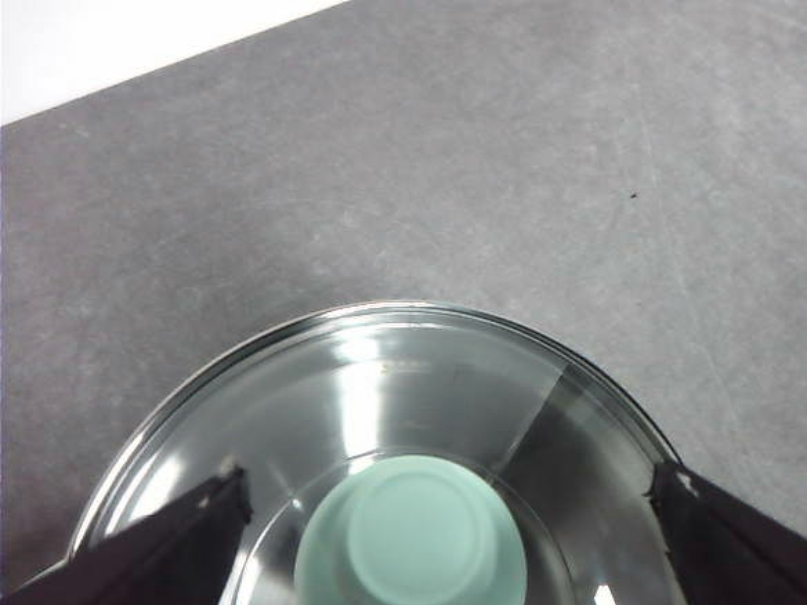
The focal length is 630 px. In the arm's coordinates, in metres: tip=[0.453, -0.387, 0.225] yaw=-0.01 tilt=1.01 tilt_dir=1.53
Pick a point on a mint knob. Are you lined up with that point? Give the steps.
Mint knob: at (411, 551)
Going straight down, the gripper lands at: (457, 485)
Error right in the image ≈ -0.009 m
Error up in the image ≈ -0.012 m
Image right, in the arm's axes = (cos(yaw), sin(yaw)) = (cos(-0.01), sin(-0.01)) = (1.000, -0.010)
Image up, in the arm's axes = (-sin(yaw), cos(yaw)) = (0.010, 1.000)
Move = error right × image right + error up × image up = -0.009 × (1.000, -0.010) + (-0.012) × (0.010, 1.000) = (-0.009, -0.012) m
Goal = tip + move = (0.453, -0.387) + (-0.009, -0.012) = (0.444, -0.399) m
Distance to move = √((-0.009)² + (-0.012)²) = 0.015 m
Lined up (within 0.02 m)? 0.015 < 0.02, so yes
